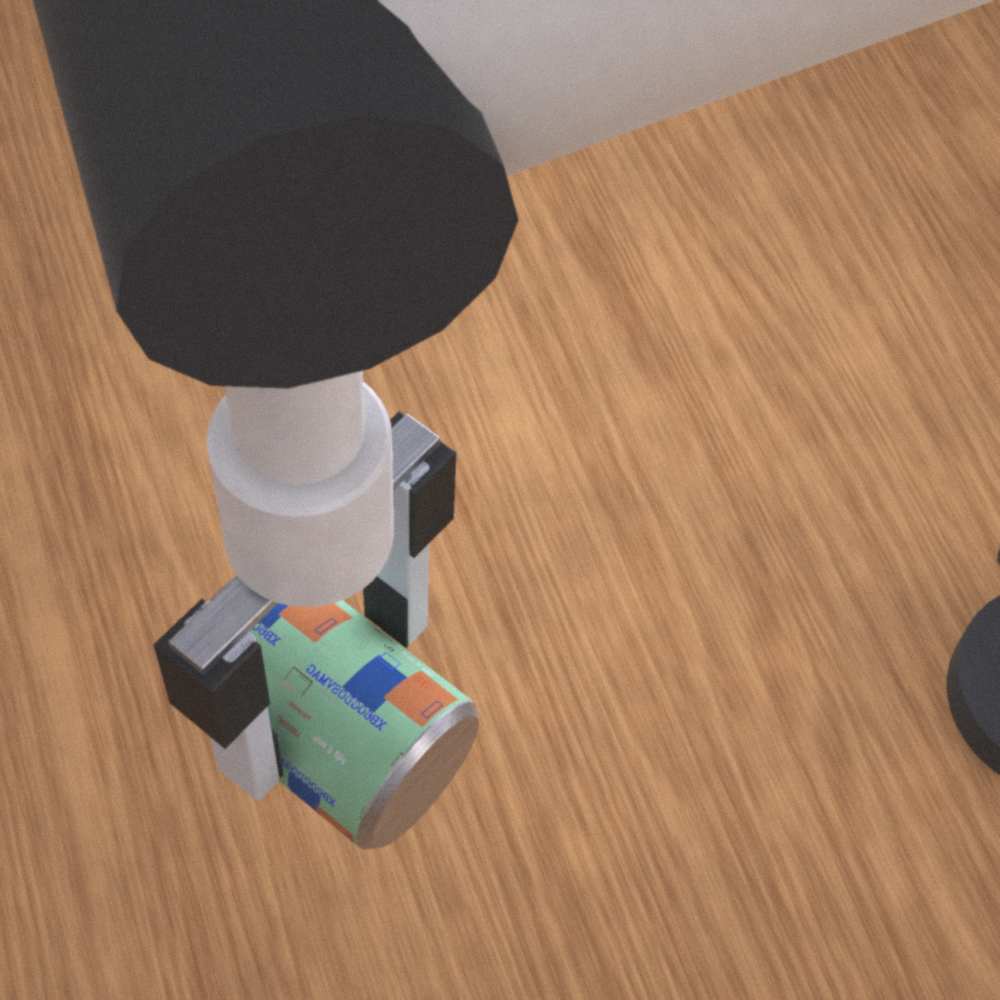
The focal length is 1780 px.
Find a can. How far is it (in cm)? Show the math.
Pixel: (360, 720)
Endpoints: (287, 787), (398, 644)
Size in the image = √((398 - 287)² + (787 - 644)²) = 181 px
Physical size ≈ 7.2 cm
Distance = focal length × physical size / size in the image = 1780 × 7.2 / 181 = 70.8 cm
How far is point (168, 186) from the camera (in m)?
0.38
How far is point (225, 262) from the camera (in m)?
0.40
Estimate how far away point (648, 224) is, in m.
1.24
